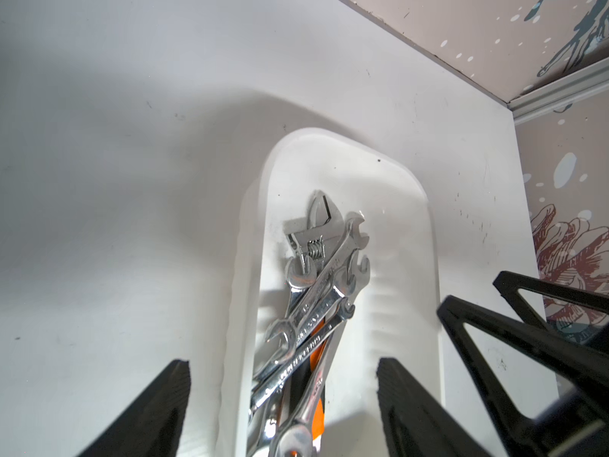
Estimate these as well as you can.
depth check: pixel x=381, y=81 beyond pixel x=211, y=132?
Yes.

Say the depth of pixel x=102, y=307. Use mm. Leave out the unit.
144

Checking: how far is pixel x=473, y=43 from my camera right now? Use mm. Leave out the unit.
461

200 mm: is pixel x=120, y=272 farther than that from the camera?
No.

